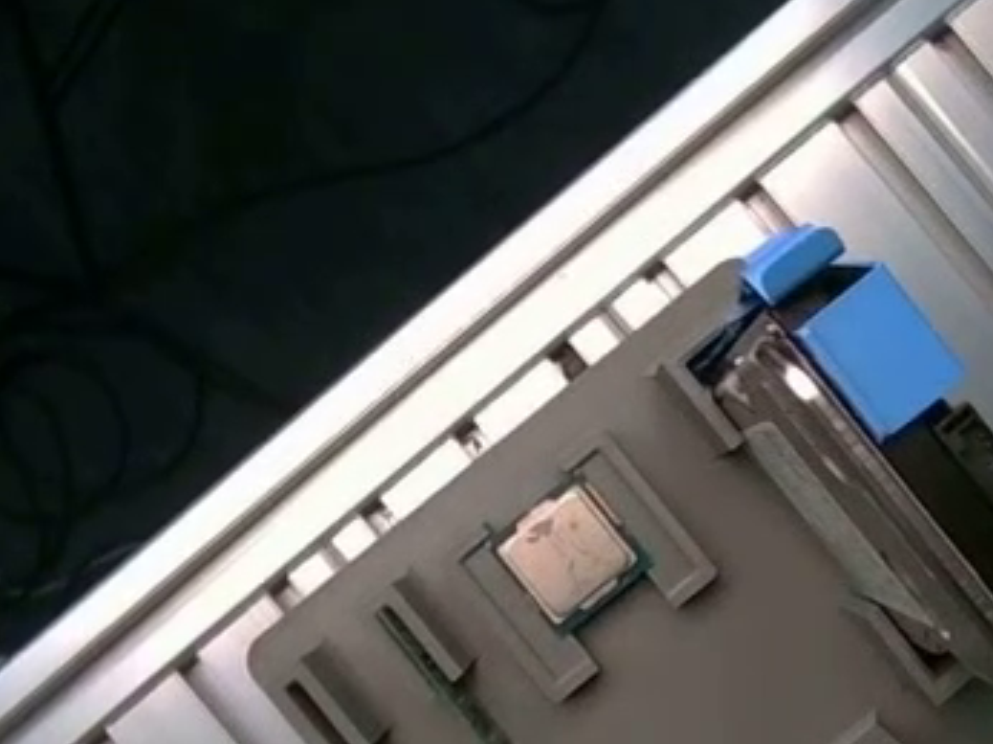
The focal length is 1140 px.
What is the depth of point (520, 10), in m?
1.15
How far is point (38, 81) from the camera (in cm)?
115.9
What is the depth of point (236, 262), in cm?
116.5
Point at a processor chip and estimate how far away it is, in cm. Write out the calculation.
Location: (566, 550)
Edge pixels: (532, 508), (604, 598)
Size in the image = sqrt((604 - 532)^2 + (598 - 508)^2) = 115 px
Real size ≈ 3.5 cm
Distance from the camera = focal length * real size / size in the image = 1140 * 3.5 / 115 = 34.7 cm
